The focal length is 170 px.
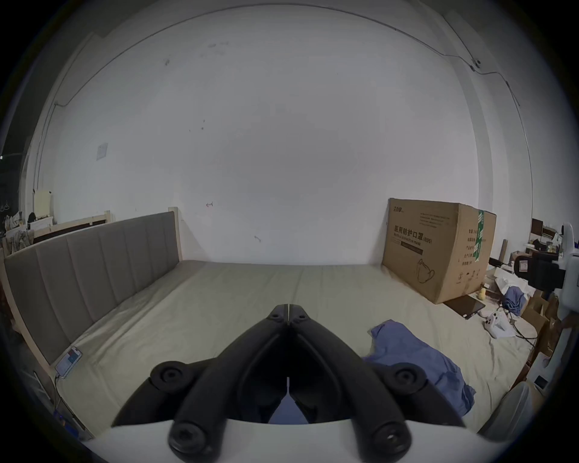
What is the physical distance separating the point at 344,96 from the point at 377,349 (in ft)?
4.715

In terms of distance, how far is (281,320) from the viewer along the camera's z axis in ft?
0.287

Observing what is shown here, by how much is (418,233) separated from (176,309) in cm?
124.0

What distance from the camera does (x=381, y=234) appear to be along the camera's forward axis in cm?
114.3

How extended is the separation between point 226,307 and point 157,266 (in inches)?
21.41

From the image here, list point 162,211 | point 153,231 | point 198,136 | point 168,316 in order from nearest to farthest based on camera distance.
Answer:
point 168,316, point 153,231, point 198,136, point 162,211

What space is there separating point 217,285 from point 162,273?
40.5cm

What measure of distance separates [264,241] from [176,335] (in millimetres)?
784

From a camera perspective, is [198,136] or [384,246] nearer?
[198,136]

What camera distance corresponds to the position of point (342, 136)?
99.4 centimetres

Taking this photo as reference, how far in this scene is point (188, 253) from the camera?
1.103 metres

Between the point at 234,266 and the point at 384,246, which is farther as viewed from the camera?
the point at 384,246

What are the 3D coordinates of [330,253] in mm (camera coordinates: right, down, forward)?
(278, 149, 1151)

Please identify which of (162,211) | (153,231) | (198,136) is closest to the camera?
(153,231)

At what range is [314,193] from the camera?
106.8 cm

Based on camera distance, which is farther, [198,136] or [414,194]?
[414,194]

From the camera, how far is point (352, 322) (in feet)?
1.803

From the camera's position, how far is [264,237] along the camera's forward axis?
1.110 meters

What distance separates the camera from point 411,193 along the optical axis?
42.75 inches

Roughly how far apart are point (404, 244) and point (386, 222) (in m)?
0.258

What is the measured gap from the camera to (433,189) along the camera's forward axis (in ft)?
3.533

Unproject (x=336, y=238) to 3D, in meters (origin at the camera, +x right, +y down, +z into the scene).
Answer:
(0.313, 0.044, 1.133)

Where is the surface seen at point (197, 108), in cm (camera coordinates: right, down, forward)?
(-66.2, -89.7, 90.5)
